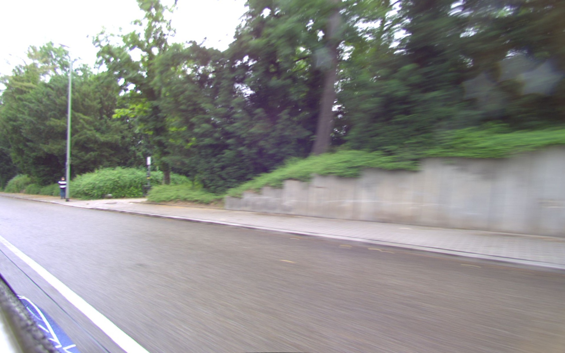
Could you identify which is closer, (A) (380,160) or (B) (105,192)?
(A) (380,160)

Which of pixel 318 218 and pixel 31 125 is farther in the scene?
pixel 31 125

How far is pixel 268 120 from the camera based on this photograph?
1197 centimetres

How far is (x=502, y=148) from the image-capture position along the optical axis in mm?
6233

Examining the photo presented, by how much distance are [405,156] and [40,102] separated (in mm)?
34610

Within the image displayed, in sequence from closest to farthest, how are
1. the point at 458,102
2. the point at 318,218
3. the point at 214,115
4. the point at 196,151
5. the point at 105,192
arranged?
the point at 458,102 → the point at 318,218 → the point at 214,115 → the point at 196,151 → the point at 105,192

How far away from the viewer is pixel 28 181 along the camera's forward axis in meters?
37.9

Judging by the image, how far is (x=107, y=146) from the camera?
996 inches

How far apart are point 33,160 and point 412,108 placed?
34651 millimetres

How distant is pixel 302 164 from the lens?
10009mm

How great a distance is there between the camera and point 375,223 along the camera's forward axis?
788 cm

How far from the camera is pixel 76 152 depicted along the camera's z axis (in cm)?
2385

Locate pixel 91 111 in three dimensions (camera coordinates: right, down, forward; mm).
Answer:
(-16166, -5365, 25376)

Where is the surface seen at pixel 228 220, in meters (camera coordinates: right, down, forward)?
(-1.54, 1.34, 9.06)

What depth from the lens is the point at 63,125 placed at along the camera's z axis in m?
23.5

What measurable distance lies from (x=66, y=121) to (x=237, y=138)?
1999 centimetres

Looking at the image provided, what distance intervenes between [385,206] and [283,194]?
11.3 feet

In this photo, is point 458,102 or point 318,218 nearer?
point 458,102

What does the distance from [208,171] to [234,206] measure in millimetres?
2845

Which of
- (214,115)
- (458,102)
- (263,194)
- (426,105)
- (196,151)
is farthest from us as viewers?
(196,151)

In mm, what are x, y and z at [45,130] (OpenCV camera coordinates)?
(-19567, -3679, 24653)

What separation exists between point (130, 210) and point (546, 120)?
14.4m

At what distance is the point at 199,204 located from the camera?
43.8 ft
